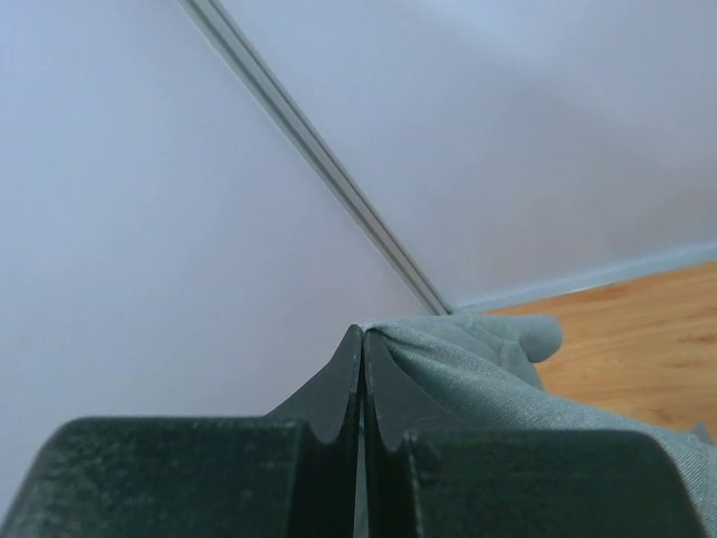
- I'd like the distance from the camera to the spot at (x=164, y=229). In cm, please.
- About 42.7 centimetres
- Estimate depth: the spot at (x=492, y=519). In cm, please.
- About 2.9 centimetres
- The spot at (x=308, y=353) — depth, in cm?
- About 55.8 centimetres
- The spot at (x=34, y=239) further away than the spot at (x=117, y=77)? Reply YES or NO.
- NO
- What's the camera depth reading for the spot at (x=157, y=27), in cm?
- About 48.4 centimetres
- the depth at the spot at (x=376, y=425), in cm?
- About 6.7 centimetres
